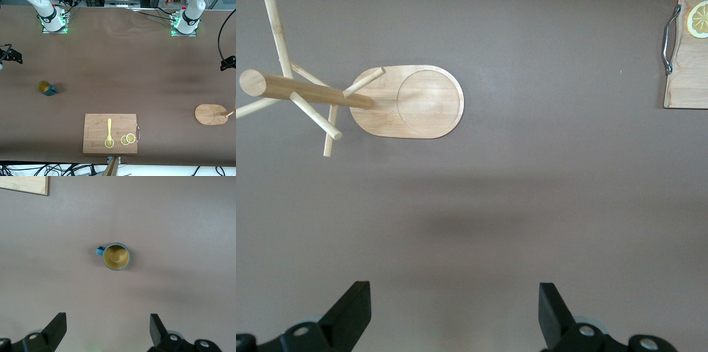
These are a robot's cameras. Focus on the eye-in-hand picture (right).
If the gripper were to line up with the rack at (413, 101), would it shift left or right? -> Left
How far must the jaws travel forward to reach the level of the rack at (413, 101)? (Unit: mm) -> 387 millimetres
